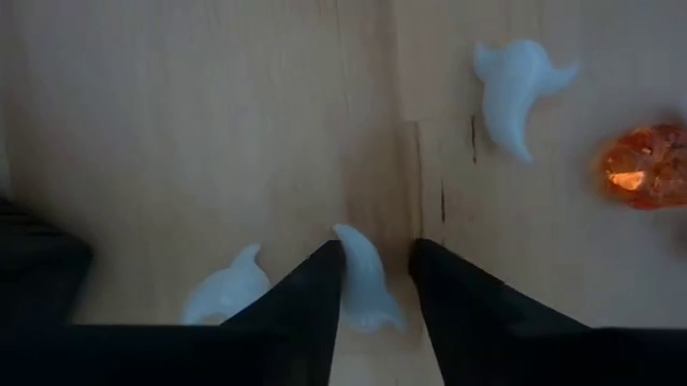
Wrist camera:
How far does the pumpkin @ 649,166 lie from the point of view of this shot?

About 8.5 cm from the camera.

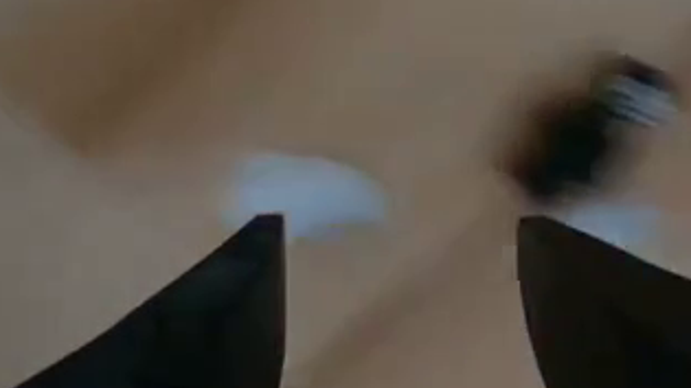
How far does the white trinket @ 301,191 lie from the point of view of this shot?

About 13.8 cm from the camera.

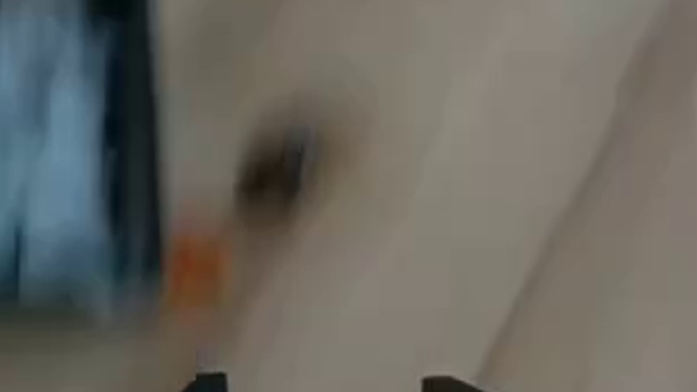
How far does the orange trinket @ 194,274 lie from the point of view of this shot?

About 22.2 cm from the camera.

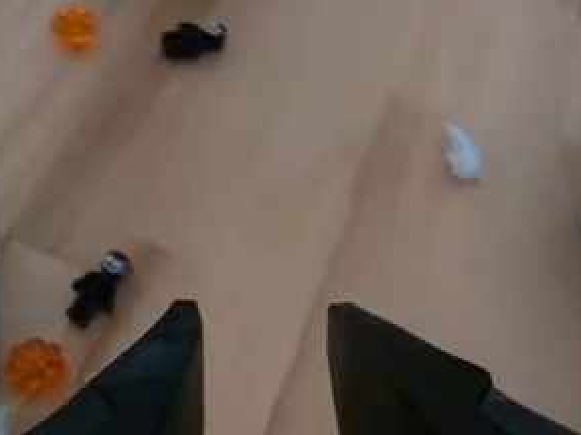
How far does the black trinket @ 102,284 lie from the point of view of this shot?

About 27.0 cm from the camera.

